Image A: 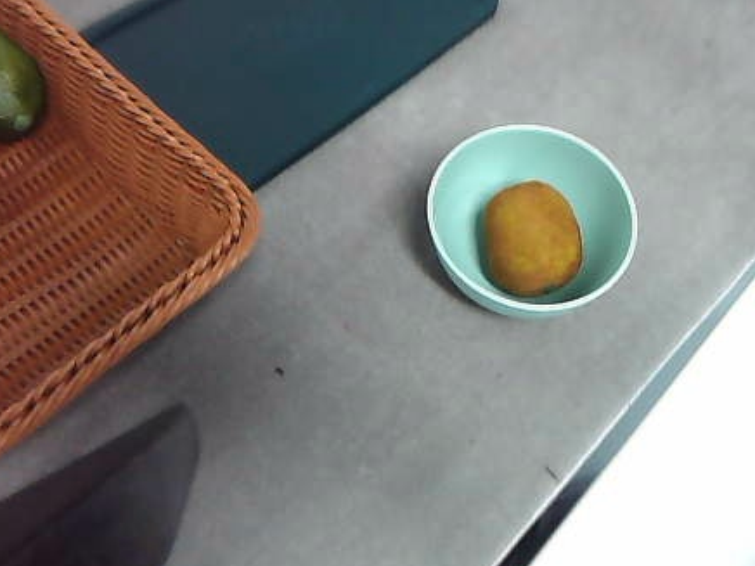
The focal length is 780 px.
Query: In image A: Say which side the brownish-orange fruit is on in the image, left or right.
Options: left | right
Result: right
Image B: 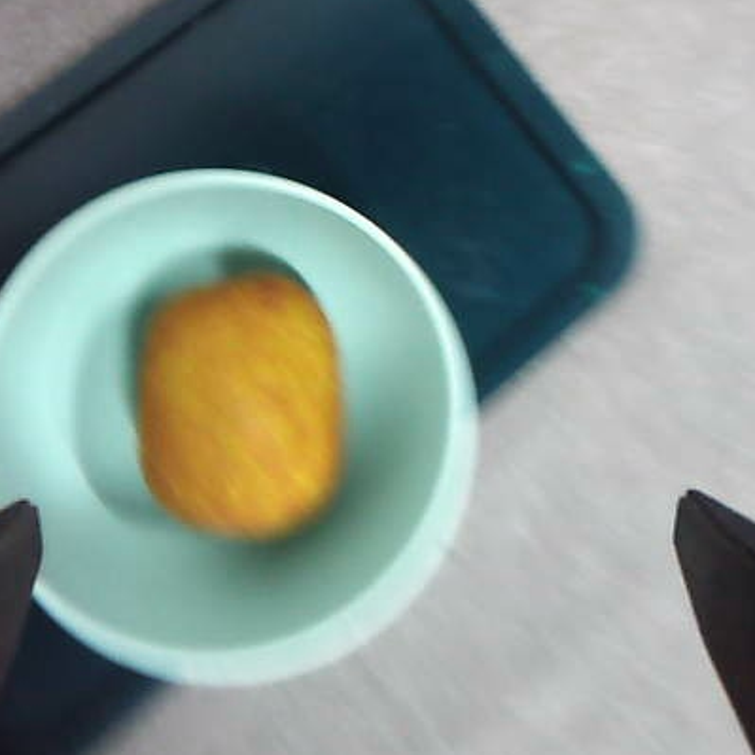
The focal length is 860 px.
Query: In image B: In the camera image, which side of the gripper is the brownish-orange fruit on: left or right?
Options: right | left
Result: left
